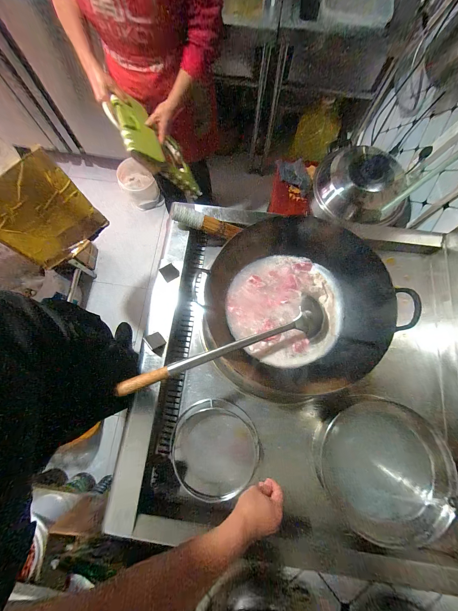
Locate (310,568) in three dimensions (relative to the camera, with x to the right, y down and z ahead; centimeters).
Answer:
(18.7, 61.3, 49.2)

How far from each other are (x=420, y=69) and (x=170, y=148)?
3.408ft

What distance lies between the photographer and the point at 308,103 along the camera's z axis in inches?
55.84

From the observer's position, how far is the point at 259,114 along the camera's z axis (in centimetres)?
139.7

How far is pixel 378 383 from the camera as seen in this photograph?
0.647 metres

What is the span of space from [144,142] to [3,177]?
0.457 metres

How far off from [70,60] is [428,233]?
1.717 m

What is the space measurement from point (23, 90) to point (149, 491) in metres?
2.024

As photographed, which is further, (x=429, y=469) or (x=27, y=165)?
(x=429, y=469)

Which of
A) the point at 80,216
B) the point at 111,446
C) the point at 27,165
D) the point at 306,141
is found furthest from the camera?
the point at 306,141

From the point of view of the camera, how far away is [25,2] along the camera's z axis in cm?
91.3

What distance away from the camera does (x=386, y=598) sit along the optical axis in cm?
46.6

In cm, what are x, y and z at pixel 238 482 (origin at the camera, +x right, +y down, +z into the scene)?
(2.4, 48.9, 58.6)

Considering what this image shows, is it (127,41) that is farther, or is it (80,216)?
(127,41)

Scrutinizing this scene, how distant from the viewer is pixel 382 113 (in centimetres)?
121.3

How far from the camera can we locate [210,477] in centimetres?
59.4

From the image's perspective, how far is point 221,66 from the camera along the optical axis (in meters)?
1.074

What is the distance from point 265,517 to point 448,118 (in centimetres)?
138.9

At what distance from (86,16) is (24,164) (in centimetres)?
65.8

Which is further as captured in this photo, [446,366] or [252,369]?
[446,366]

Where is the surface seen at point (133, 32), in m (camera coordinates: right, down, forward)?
(-0.285, -0.799, 0.671)

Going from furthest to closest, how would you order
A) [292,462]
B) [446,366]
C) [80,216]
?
[446,366]
[292,462]
[80,216]

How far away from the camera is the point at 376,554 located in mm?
490
